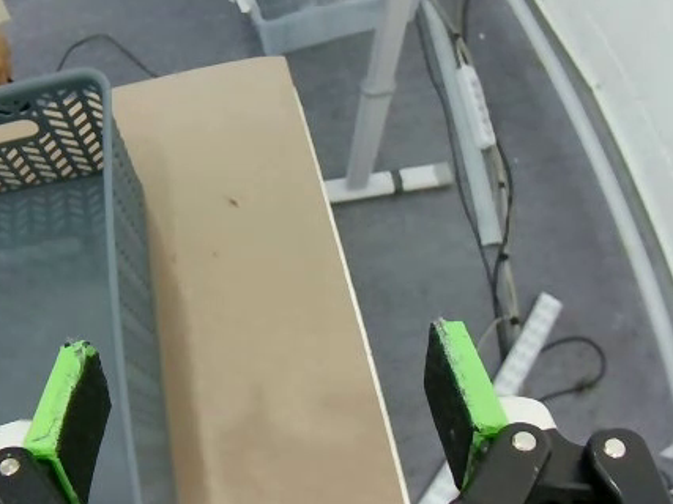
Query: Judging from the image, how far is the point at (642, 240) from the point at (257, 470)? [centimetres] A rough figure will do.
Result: Around 143 cm, point to point.
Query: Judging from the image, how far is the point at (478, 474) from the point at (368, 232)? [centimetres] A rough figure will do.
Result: Around 136 cm, point to point.
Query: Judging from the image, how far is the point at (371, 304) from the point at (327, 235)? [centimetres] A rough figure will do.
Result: Around 95 cm, point to point.
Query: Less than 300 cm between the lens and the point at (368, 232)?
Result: yep
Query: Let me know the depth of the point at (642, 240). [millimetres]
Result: 1469 mm, roughly.
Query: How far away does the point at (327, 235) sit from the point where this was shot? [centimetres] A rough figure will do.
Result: Depth: 45 cm.
